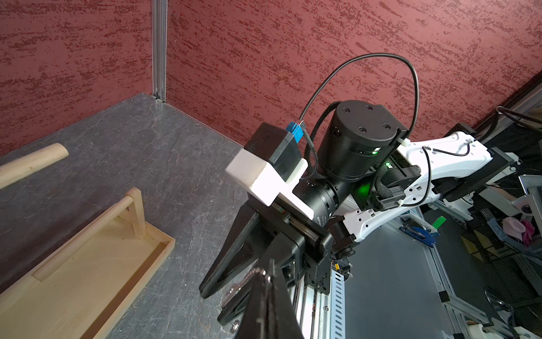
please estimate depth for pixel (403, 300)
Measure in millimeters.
Pixel (403, 300) sits about 579 mm away.
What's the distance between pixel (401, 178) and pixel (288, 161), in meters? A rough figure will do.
Roughly 0.20 m in a straight line.
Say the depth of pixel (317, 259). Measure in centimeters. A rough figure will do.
Maybe 17 cm.
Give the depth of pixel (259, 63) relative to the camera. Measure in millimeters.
Pixel (259, 63) sits about 627 mm away.
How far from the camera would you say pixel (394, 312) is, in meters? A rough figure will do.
Its depth is about 0.54 m.
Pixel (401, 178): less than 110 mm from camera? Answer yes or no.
no
